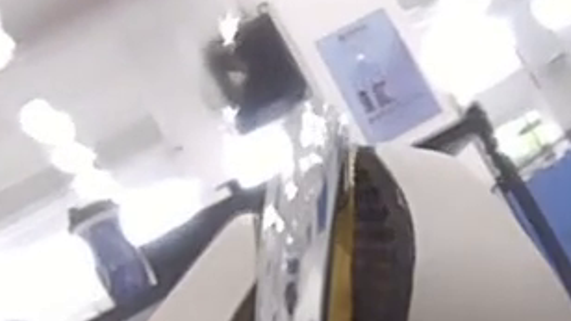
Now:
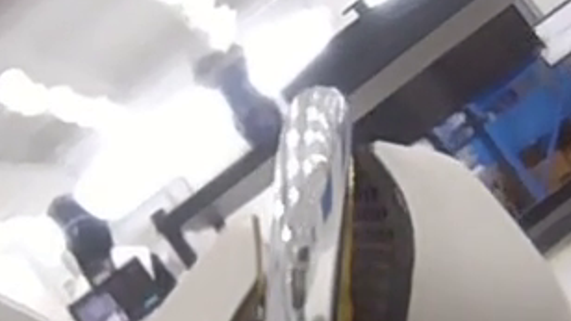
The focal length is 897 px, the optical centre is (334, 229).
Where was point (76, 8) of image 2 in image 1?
out of view
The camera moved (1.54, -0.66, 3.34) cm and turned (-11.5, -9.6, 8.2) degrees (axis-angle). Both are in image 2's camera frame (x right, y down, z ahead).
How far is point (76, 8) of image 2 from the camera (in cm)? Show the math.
In image 1: out of view, so can't triangulate
Depth by eye ≈ 607.9 cm
